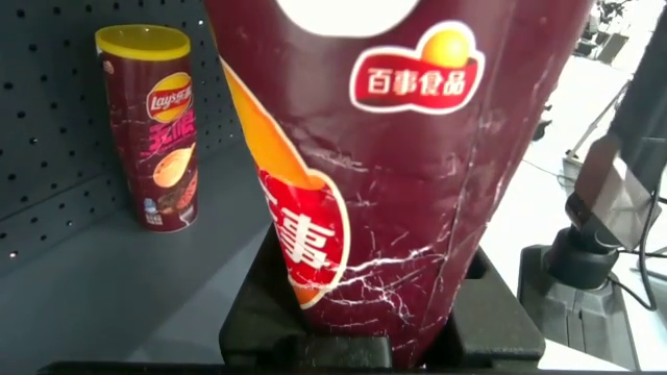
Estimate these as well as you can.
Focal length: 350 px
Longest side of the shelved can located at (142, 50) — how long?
8.1 inches
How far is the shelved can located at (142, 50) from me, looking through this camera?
10.7 inches
